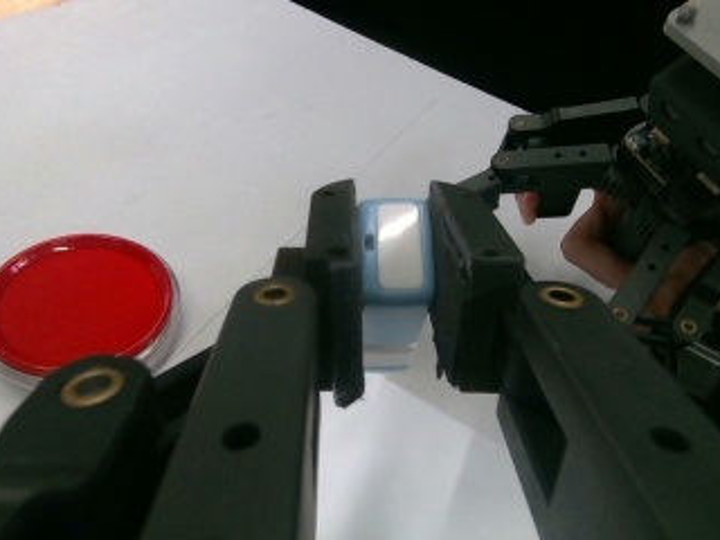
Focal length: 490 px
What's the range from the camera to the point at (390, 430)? It's 22 centimeters away.
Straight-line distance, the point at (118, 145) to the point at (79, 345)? They're about 15 centimeters apart.
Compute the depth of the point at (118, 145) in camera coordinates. Close to 30 centimeters.
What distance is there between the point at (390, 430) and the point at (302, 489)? roughly 18 centimeters
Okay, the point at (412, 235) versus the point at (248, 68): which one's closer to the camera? The point at (412, 235) is nearer the lens.
